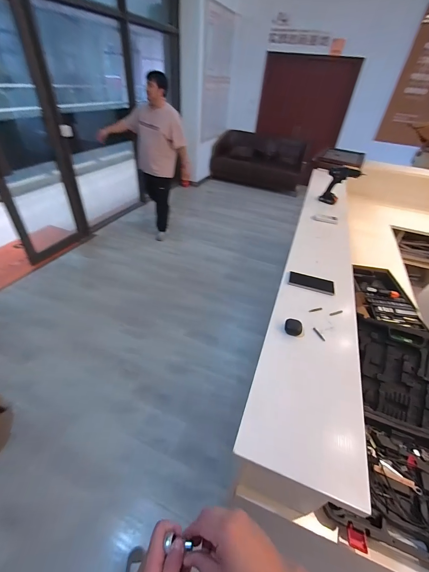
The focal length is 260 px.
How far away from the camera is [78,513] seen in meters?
1.300

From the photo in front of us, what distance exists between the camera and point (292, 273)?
967mm

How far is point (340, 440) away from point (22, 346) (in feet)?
6.026

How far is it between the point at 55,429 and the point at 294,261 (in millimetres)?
1557

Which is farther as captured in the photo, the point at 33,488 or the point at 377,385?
the point at 33,488

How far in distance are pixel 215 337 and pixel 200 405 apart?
0.500 m

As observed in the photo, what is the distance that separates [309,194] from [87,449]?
203.0 cm

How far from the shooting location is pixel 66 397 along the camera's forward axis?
152.7cm

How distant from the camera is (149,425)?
164.7 centimetres

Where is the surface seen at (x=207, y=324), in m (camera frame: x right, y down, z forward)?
(-0.059, 0.306, 2.065)

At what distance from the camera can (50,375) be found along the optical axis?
1.557 m

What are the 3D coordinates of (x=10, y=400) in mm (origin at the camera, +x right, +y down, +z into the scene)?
(-1155, 646, 1454)

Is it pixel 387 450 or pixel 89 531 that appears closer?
pixel 387 450

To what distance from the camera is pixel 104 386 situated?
64.38 inches

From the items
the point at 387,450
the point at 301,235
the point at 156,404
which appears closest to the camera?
the point at 387,450

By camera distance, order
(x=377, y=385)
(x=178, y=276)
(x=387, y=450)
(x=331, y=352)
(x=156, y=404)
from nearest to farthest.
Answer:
(x=331, y=352)
(x=387, y=450)
(x=377, y=385)
(x=156, y=404)
(x=178, y=276)

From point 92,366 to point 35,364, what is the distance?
32.2 cm

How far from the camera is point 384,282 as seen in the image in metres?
1.516

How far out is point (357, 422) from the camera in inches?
22.30

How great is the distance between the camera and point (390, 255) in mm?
1917

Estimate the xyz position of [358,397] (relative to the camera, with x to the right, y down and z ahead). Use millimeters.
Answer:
(346, 266, 617)

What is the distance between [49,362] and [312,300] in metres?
1.596
